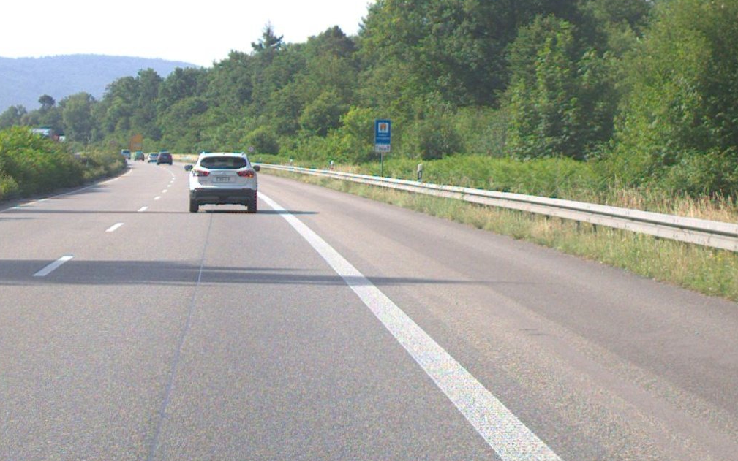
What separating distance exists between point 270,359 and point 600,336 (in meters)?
3.64

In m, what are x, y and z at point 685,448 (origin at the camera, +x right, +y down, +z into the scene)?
(1.64, 1.12, 13.09)

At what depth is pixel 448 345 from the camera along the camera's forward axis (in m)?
19.4

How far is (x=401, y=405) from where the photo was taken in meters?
14.9

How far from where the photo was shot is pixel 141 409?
14502 millimetres

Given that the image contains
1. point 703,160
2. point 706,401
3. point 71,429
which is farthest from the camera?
point 703,160

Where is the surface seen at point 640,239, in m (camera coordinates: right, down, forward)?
(3.85, 0.13, 35.75)

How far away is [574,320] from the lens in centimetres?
2270

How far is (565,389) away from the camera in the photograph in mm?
16004

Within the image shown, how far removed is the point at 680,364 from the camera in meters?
18.0

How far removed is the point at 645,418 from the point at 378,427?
1.66m

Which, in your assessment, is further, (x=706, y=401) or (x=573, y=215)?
(x=573, y=215)

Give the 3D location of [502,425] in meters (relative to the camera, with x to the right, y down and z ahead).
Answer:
(0.74, 1.07, 13.94)

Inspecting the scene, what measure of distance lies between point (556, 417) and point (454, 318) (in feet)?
27.2

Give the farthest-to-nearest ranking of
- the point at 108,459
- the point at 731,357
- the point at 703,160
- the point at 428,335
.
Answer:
the point at 703,160
the point at 428,335
the point at 731,357
the point at 108,459

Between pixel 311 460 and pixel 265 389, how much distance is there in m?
3.42

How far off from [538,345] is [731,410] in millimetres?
4800

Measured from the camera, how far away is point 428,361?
1817 cm

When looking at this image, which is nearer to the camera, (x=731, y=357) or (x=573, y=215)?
(x=731, y=357)

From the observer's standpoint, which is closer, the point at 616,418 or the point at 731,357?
the point at 616,418

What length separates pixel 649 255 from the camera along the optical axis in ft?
111

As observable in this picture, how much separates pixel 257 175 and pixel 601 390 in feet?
160

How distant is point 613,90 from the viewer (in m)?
75.9
